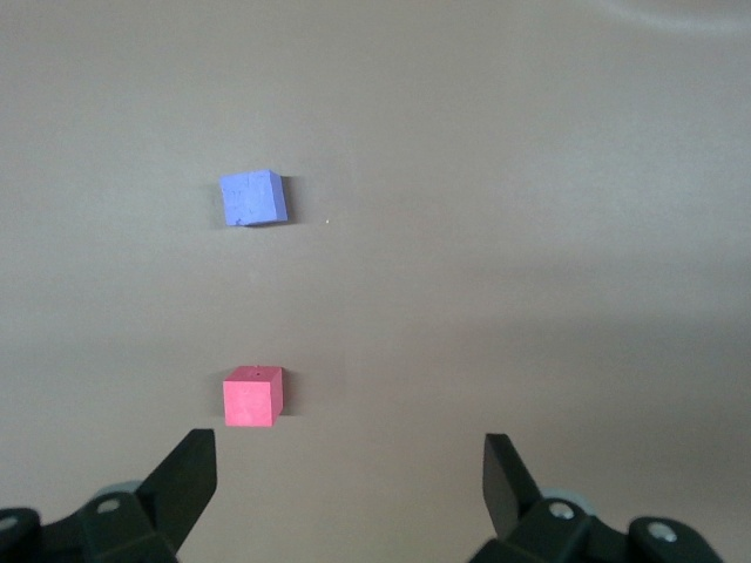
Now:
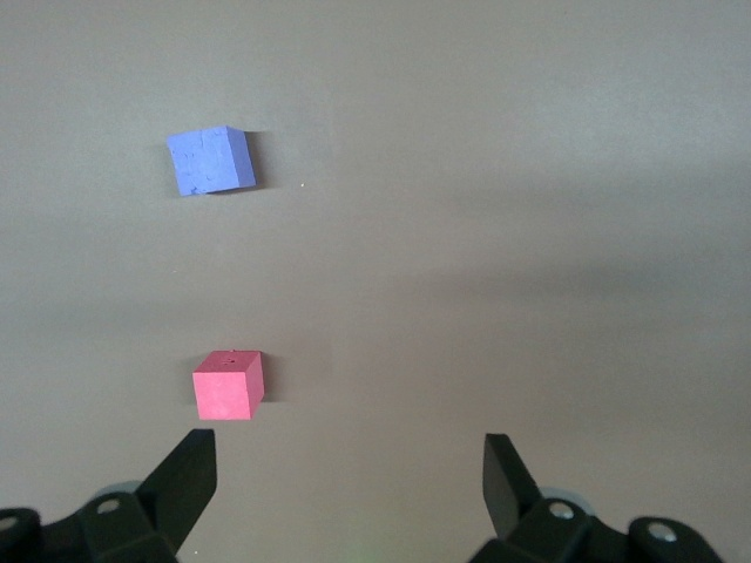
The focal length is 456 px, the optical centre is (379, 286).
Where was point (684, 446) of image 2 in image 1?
[667, 466]
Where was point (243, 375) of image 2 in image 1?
[268, 385]
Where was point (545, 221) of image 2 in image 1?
[534, 256]
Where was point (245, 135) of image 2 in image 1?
[281, 179]
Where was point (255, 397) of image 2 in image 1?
[276, 407]
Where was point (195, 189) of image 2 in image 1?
[239, 220]
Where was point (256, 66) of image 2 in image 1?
[294, 124]
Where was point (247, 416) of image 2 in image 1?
[269, 424]
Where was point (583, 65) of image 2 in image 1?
[563, 129]
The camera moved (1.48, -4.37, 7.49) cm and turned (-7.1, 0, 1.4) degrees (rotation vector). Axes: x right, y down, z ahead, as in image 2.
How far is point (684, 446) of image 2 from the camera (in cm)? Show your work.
Same point in image 1: (667, 466)
Lens distortion: small
Without the rotation = (667, 466) rotated by (7.1, 0, -1.4) degrees = (659, 397)
Disparity in y = 397 − 446 = -49 px
Pixels from centre = 397 − 286 = 111 px
Depth = (focal length × move down − pixels from centre × move ahead) ÷ disparity = (456 × (-4.37) − 111 × 7.49) ÷ (-49) = (-1992.72 − 831.39) ÷ (-49) = -2824.11 ÷ (-49) = 57.6 cm
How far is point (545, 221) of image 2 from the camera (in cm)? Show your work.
Same point in image 1: (534, 256)
Lens distortion: small
Without the rotation = (534, 256) rotated by (7.1, 0, -1.4) degrees = (535, 195)
Disparity in y = 195 − 221 = -26 px
Pixels from centre = 195 − 286 = -91 px
Depth = (focal length × move down − pixels from centre × move ahead) ÷ disparity = (456 × (-4.37) − (-91) × 7.49) ÷ (-26) = (-1992.72 − (-681.59)) ÷ (-26) = -1311.13 ÷ (-26) = 50.4 cm
